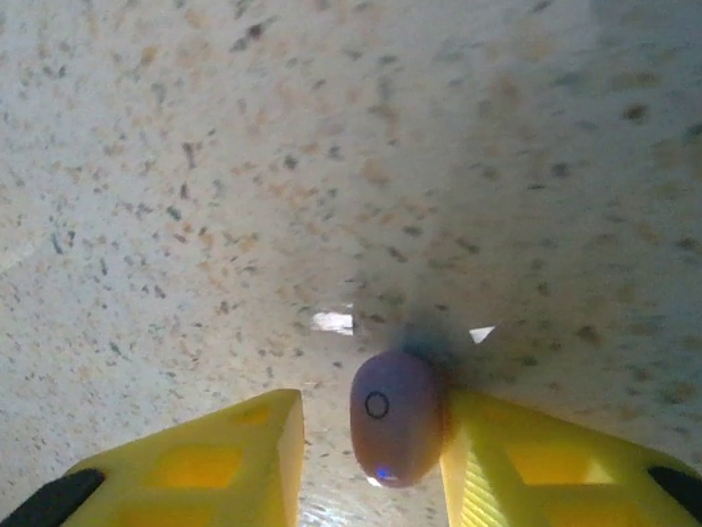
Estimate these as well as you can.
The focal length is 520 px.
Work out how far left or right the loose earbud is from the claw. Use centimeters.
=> 0.4 to the right
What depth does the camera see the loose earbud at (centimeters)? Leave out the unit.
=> 8.0
